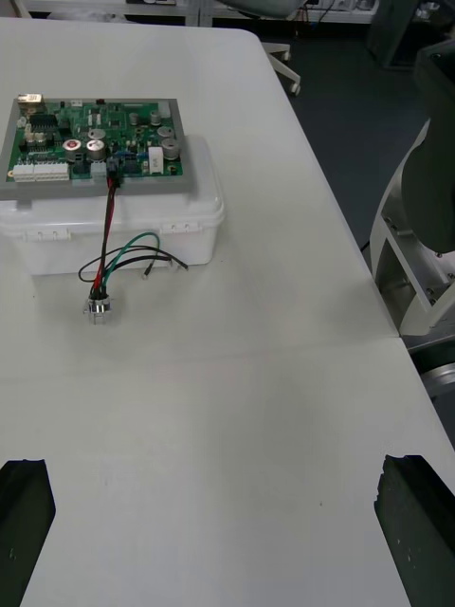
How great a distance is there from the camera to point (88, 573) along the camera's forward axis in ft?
1.062

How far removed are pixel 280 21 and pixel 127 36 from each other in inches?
90.79

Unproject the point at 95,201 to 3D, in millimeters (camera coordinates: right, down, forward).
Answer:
(-137, -107, 395)

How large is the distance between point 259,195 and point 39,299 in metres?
0.375

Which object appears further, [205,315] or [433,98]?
[205,315]

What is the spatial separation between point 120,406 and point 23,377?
0.377ft

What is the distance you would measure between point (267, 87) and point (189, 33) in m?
0.300

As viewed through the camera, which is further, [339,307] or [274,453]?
[339,307]

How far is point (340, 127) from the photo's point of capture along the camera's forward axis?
6.971 feet

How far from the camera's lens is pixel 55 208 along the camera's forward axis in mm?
390

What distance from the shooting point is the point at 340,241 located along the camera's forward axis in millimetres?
588

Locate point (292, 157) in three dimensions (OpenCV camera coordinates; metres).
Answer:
(0.129, -0.273, 0.701)

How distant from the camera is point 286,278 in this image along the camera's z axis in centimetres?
53.3

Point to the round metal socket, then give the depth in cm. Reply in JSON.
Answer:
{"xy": [99, 308], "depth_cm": 42.8}

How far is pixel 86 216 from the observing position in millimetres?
399

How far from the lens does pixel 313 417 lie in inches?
16.69

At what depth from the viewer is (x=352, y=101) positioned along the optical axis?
2309 millimetres

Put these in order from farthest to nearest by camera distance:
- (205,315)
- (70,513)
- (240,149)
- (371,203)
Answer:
1. (371,203)
2. (240,149)
3. (205,315)
4. (70,513)
